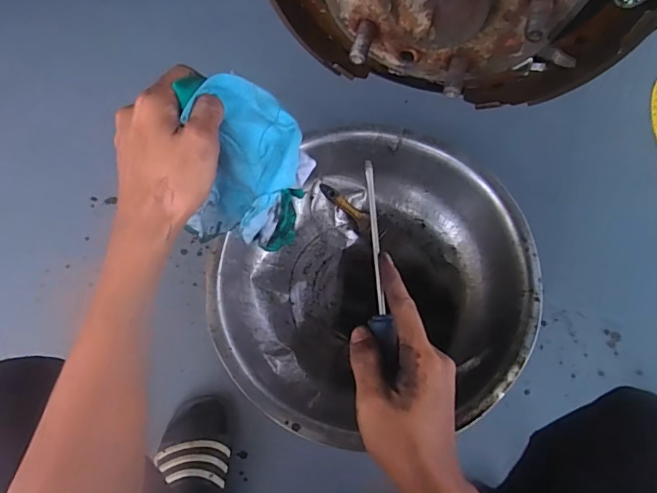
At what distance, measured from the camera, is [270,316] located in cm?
82.3

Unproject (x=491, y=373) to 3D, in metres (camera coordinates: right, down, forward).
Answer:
(0.244, 0.190, 0.697)

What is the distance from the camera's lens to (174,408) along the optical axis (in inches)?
30.76

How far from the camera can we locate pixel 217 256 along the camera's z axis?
718 mm

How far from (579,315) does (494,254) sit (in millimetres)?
202

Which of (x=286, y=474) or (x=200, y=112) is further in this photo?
(x=286, y=474)

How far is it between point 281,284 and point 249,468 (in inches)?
12.11

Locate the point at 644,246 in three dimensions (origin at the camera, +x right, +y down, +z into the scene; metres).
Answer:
(0.669, -0.001, 0.986)

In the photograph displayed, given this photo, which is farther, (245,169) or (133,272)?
(245,169)

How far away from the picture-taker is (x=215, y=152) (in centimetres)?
31.0

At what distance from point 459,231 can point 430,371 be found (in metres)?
0.563

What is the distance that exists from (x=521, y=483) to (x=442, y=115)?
0.786 m

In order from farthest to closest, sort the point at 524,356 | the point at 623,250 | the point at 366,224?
the point at 623,250 > the point at 366,224 > the point at 524,356

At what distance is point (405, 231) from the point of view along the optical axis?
0.870 meters

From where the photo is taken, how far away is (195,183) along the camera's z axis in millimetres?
305

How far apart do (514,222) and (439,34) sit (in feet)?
1.669

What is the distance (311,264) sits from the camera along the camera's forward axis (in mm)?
868

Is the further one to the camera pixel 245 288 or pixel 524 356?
pixel 245 288

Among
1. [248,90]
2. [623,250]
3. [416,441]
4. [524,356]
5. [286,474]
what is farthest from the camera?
[623,250]

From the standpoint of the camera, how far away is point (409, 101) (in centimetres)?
100.6

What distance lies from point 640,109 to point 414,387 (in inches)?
37.68

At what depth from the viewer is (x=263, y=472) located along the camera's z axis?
75.0 cm

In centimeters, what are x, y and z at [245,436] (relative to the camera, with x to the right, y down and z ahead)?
(-13.7, 31.4, 77.2)
